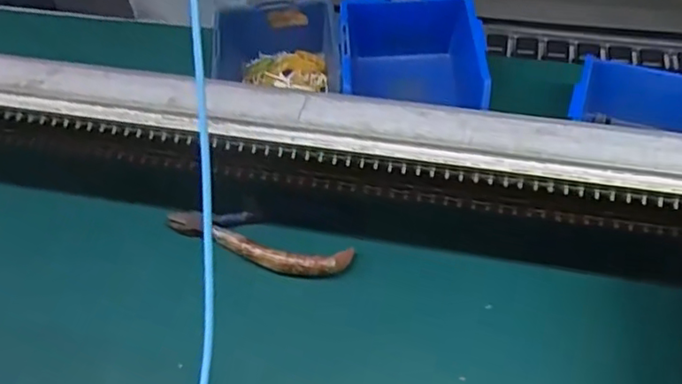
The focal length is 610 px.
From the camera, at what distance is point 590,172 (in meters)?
0.386

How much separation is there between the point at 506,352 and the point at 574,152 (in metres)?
0.152

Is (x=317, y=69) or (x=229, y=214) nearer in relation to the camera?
(x=229, y=214)

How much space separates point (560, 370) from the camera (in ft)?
1.405

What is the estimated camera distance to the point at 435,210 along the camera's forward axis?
437 millimetres

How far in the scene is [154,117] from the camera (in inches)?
17.18

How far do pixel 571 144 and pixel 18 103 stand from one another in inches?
15.40

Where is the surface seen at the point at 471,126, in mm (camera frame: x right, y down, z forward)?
(87, -44, 407)

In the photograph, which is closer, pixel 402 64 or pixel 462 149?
pixel 462 149

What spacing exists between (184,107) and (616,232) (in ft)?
1.030

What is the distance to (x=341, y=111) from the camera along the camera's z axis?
425 mm

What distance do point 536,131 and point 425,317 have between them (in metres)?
0.157

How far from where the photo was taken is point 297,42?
0.624 m

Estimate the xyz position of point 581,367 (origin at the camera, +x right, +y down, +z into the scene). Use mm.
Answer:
(171, 125, 427)

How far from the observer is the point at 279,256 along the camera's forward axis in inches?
18.61

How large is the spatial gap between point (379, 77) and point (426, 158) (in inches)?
8.44

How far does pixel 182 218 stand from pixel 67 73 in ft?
0.461

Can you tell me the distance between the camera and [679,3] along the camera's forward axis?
1534 mm

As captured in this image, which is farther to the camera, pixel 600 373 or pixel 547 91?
pixel 547 91

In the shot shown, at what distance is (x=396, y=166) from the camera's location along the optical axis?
413 mm

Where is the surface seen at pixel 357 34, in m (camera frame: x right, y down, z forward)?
(0.016, -0.150, 0.582)

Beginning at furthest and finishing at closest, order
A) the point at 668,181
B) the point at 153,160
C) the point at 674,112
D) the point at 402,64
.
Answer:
the point at 402,64
the point at 674,112
the point at 153,160
the point at 668,181

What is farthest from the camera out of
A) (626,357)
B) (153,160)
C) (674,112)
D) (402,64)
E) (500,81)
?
(500,81)
